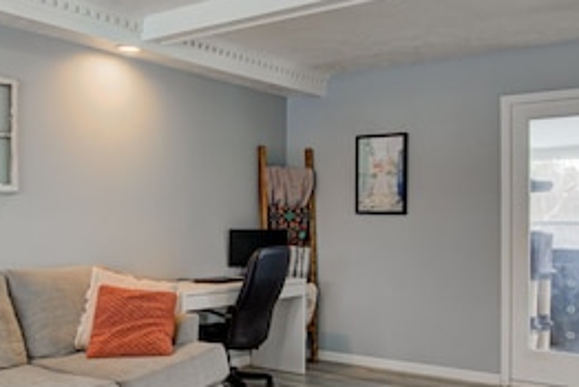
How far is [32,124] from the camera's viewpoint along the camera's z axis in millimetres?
4155

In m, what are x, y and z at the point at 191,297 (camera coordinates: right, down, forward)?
(-0.62, 0.65, 4.52)

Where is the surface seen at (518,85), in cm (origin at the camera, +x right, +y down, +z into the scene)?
(156, -74, 539)

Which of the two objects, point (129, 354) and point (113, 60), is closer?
point (129, 354)

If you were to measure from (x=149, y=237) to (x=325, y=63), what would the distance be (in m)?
1.96

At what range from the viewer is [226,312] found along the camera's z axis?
501cm

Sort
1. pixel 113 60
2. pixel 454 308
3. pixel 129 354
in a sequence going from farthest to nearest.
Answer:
pixel 454 308 → pixel 113 60 → pixel 129 354

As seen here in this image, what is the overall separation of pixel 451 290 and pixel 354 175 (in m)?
1.21

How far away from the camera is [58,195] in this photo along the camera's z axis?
4.31 metres

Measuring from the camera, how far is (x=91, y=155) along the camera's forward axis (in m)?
4.53

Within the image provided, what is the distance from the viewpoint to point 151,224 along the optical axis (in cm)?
498

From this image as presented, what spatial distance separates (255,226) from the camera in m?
6.04

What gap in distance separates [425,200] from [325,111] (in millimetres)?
1168

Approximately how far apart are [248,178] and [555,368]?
2616 mm

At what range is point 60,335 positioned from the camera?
12.4 ft

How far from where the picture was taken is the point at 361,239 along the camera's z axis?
6008 millimetres

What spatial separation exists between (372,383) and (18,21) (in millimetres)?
3356

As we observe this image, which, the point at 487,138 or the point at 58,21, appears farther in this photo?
the point at 487,138

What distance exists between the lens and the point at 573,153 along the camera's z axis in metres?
5.18

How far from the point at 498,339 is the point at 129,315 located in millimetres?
2779

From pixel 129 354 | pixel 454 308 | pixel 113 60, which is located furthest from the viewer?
pixel 454 308

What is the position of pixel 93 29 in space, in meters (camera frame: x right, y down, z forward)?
(-1.13, -0.93, 4.20)

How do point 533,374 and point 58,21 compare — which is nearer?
point 58,21
